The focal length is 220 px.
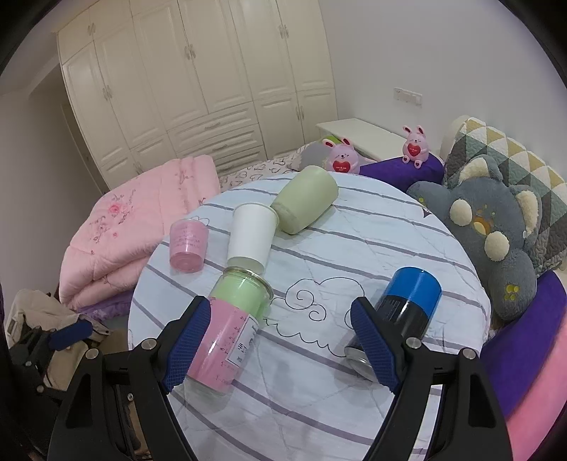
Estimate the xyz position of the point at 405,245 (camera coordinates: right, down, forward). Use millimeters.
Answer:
(186, 4, 288)

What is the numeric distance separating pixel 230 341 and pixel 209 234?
0.243 metres

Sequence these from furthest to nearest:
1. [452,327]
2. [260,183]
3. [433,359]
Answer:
1. [260,183]
2. [452,327]
3. [433,359]

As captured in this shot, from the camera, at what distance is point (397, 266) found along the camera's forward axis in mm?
268

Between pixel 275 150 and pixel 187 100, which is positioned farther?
pixel 275 150

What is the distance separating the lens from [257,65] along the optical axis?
4.513ft

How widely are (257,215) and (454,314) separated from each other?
29.7 cm

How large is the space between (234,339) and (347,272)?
0.168 metres

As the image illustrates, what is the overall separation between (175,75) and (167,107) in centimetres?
29.6

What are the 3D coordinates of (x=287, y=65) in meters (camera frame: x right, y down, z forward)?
(0.066, -1.536, 1.427)

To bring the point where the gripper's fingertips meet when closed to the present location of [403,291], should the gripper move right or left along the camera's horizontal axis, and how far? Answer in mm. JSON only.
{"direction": "right", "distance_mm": 117}

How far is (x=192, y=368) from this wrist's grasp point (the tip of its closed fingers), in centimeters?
11.6

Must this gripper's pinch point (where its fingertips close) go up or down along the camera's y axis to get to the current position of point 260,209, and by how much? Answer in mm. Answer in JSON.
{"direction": "up", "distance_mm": 84}

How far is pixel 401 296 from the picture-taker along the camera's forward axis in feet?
0.585

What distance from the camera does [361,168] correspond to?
71.9 centimetres

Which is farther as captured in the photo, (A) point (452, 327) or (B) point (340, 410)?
(A) point (452, 327)

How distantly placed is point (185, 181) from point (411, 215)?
1.102 meters

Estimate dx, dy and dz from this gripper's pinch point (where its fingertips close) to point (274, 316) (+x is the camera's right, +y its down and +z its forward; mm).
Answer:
(-8, 52, 127)

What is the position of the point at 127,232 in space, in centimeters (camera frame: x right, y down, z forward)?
(-65.0, -4.5, 76.9)

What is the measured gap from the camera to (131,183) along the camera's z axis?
1.177m

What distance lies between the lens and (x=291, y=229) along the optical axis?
335mm

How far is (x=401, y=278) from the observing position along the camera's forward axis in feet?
0.647

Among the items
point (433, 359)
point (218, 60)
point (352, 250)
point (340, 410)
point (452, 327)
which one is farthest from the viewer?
point (218, 60)

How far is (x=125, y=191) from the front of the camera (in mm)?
1113

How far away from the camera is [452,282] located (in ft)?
0.738

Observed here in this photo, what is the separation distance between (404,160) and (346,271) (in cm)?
69.6
